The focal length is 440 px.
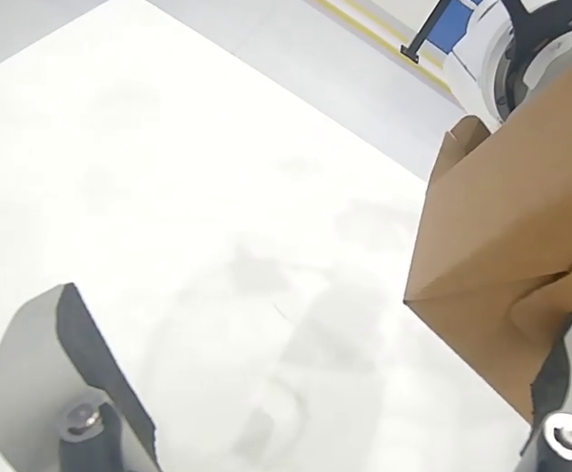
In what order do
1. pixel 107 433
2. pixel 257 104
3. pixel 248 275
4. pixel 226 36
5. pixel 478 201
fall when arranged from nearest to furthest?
1. pixel 107 433
2. pixel 478 201
3. pixel 248 275
4. pixel 257 104
5. pixel 226 36

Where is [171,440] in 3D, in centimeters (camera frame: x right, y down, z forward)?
(-7.0, 12.3, 25.7)

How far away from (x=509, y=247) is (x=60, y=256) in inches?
11.51

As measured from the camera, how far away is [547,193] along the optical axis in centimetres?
9.8

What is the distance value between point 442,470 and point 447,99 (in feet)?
9.21

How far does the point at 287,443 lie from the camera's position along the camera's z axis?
0.940 feet

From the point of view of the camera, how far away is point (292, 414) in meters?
0.30

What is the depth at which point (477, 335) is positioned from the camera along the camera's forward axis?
0.12 m

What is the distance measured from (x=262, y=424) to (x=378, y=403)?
0.11m

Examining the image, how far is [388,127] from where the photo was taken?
215.6cm

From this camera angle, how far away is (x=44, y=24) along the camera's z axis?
1.52 meters

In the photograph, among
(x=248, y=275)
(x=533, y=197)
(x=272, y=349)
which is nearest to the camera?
(x=533, y=197)

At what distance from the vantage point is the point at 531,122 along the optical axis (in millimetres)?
132

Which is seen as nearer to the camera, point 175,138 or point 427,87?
point 175,138

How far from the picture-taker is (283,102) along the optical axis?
0.58m

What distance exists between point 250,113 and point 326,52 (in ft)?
6.68

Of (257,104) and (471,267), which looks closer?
(471,267)

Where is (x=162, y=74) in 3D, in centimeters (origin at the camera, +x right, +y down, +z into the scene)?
(-12.9, -16.9, 50.0)

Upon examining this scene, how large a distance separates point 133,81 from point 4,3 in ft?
4.54

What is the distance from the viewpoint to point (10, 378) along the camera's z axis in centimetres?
8.1

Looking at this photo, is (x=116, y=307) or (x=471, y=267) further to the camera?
(x=116, y=307)

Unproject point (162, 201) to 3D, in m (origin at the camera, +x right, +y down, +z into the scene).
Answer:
(-0.102, -0.028, 0.382)

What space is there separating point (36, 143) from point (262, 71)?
171.5 cm
